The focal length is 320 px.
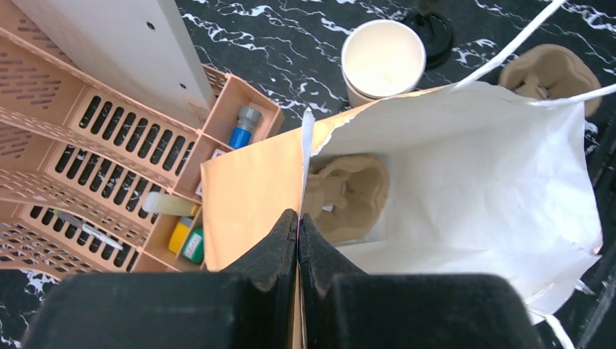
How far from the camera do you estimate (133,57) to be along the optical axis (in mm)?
355

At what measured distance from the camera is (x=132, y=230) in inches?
17.34

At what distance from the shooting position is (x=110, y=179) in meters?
0.488

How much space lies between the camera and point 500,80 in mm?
401

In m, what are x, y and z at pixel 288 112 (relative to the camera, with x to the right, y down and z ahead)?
(-0.022, -0.098, 0.474)

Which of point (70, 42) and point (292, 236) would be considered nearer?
point (292, 236)

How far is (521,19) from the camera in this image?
45.3 cm

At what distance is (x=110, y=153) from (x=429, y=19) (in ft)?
1.672

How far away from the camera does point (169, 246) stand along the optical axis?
1.355 ft

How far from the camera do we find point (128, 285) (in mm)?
32

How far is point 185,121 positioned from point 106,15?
0.575ft

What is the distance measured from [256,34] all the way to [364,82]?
0.248m

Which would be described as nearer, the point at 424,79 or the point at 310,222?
the point at 310,222

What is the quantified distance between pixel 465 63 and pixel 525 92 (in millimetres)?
89

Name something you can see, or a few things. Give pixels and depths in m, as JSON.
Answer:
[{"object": "blue-bodied bottle", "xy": [242, 127], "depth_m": 0.447}, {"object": "pale tube", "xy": [171, 205], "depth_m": 0.372}]

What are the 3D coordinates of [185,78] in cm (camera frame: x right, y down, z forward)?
(-13.1, -11.1, 35.1)

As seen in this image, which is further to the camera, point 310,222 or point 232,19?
point 232,19

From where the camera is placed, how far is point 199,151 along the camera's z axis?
1.325ft
